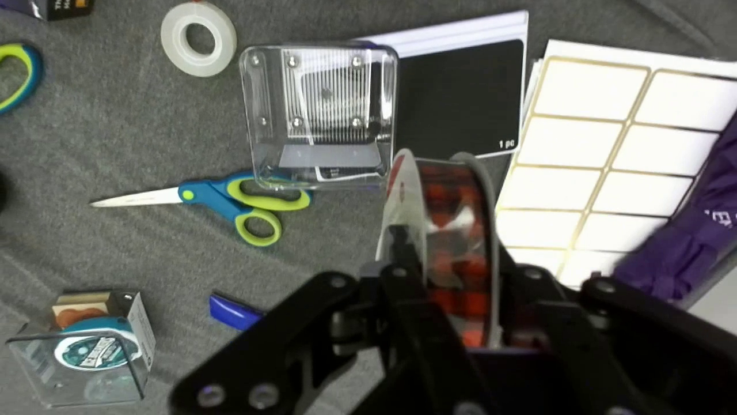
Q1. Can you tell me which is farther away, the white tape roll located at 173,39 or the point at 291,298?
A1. the white tape roll located at 173,39

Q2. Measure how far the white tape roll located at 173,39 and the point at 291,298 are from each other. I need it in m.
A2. 0.30 m

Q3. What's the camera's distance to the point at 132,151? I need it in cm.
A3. 39 cm

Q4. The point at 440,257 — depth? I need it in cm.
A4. 14 cm

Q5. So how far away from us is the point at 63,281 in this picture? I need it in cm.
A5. 46 cm

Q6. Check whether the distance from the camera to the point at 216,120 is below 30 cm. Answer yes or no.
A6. no

